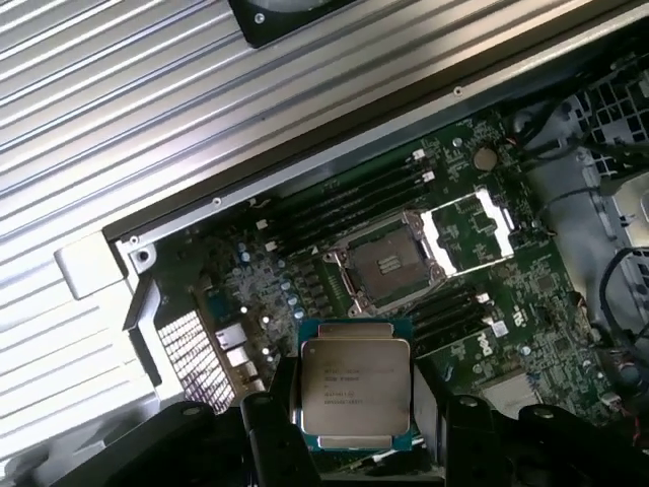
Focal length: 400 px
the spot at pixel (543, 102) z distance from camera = 36.2 centimeters.
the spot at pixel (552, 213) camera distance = 36.8 centimeters.
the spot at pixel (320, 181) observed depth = 35.7 centimeters.
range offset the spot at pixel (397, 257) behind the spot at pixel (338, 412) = 20.2 centimeters.
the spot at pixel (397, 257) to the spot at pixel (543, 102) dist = 19.5 centimeters.
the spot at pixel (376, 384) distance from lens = 15.5 centimeters.
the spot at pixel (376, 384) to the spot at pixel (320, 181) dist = 23.3 centimeters.
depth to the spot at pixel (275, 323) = 36.6 centimeters.
